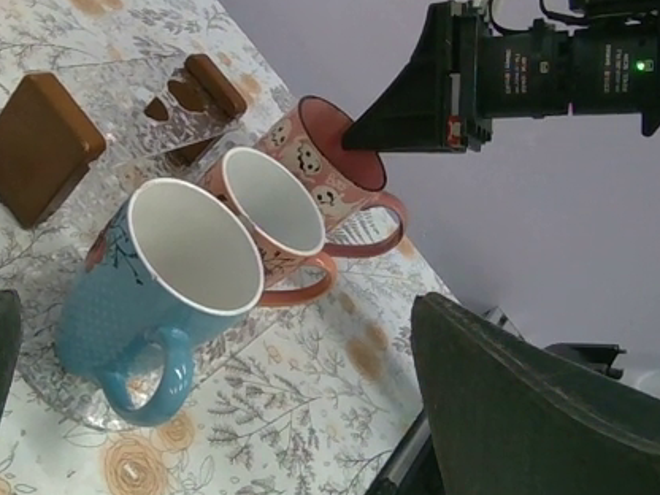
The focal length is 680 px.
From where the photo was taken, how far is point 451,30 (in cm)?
46.9

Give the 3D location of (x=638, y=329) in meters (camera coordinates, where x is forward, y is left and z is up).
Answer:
(0.807, -0.333, -0.088)

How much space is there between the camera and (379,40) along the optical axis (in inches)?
32.52

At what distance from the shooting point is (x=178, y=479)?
1.242ft

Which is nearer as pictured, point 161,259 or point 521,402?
point 521,402

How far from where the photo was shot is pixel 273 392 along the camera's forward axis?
0.479 meters

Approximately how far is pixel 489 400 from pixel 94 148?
307 mm

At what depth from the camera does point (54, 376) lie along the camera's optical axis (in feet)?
1.162

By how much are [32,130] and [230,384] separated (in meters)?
0.207

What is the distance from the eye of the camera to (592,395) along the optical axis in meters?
0.096

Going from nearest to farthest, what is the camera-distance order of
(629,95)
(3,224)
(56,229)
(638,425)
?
(638,425) → (3,224) → (56,229) → (629,95)

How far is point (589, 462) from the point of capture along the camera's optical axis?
8.4cm

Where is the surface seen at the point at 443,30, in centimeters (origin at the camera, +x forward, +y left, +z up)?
(47.2, -7.5, 14.7)

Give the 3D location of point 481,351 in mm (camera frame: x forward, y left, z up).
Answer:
(116, -24, -17)

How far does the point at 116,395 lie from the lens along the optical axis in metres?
0.322

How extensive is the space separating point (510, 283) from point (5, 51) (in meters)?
0.613

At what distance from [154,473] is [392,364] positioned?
0.947 ft

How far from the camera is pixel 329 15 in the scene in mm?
840

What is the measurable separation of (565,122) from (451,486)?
0.710 meters

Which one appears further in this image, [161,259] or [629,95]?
[629,95]

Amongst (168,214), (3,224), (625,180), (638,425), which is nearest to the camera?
(638,425)

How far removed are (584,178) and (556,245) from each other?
0.266 feet

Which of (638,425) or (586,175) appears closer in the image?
(638,425)
